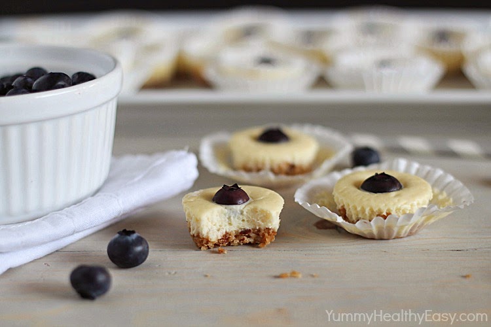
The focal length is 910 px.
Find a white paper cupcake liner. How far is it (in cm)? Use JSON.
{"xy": [391, 221], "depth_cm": 36.7}
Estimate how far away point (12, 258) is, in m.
0.357
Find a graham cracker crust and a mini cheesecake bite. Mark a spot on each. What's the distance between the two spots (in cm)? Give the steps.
Graham cracker crust: at (237, 238), depth ≈ 37.6 cm
Mini cheesecake bite: at (233, 215), depth ≈ 37.0 cm
Gap across the image ≈ 1.0 cm
Depth gap = 37.6 - 37.0 = 0.6 cm
Distance = sqrt(gap across the image^2 + depth gap^2) = sqrt(1.0^2 + 0.6^2) = 1.2 cm
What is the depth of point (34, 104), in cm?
35.4
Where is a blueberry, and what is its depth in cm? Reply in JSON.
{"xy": [381, 184], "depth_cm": 38.1}
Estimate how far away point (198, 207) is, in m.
0.368
